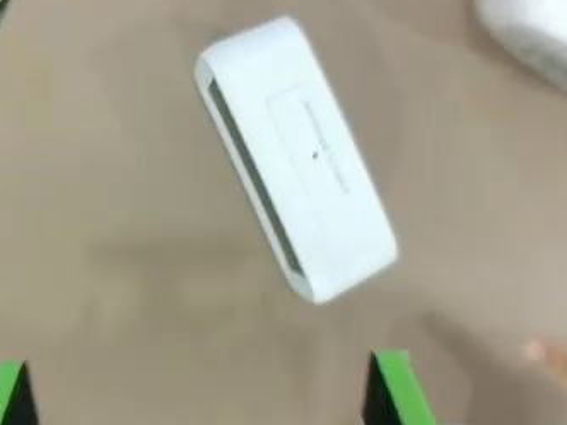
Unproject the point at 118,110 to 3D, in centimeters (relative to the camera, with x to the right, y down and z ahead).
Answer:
(-9.2, -5.8, 34.1)

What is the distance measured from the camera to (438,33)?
375 millimetres

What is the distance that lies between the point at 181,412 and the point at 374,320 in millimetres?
128

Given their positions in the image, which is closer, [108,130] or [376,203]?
[376,203]

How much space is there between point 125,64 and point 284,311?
0.170m

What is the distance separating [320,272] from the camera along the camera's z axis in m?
0.295

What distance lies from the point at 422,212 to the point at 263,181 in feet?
0.433

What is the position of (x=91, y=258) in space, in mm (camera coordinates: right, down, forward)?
(-108, 27, 342)

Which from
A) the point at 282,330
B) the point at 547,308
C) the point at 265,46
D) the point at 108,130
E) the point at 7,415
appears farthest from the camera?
the point at 547,308

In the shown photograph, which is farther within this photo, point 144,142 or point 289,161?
point 144,142

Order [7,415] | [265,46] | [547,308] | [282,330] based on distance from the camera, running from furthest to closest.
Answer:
[547,308] > [282,330] > [265,46] > [7,415]

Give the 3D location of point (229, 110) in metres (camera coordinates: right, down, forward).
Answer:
(-0.024, -0.047, 0.283)

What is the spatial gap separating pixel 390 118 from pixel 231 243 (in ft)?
0.396

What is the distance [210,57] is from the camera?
0.284m

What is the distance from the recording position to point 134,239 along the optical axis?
34.6 cm

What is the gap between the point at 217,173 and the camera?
1.158 feet

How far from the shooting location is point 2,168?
0.330 meters

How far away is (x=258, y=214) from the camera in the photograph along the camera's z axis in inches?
13.78

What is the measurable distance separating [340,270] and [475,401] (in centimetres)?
17.1

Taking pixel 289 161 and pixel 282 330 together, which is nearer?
pixel 289 161

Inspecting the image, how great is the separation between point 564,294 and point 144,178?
0.950 feet

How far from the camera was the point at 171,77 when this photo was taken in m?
0.346

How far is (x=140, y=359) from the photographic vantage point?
0.349 metres
